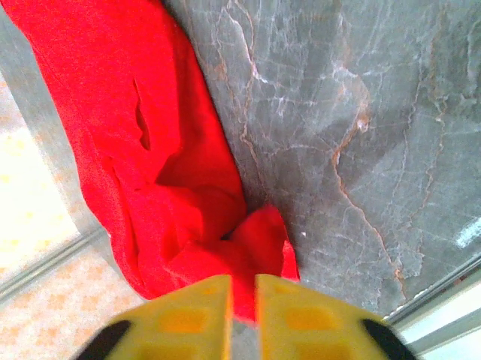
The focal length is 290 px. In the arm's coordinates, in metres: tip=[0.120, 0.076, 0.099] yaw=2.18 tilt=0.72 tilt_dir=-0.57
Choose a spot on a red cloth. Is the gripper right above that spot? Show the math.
Red cloth: pixel (137, 150)
Going straight down, the gripper lands at: (362, 151)
Offset right in the picture ≈ -0.203 m
Offset up in the picture ≈ -0.083 m
Picture right, in the arm's axes = (cos(yaw), sin(yaw)) = (cos(2.18), sin(2.18)) = (-0.572, 0.820)
Picture up, in the arm's axes = (-sin(yaw), cos(yaw)) = (-0.820, -0.572)
Move = offset right × picture right + offset up × picture up = -0.203 × (-0.572, 0.820) + (-0.083) × (-0.820, -0.572) = (0.184, -0.119) m
Goal = tip + move = (0.120, 0.076) + (0.184, -0.119) = (0.304, -0.043) m
Length of the move = √(0.184² + (-0.119)²) = 0.219 m
Lined up (within 0.02 m)? 0.219 ≥ 0.02, so no
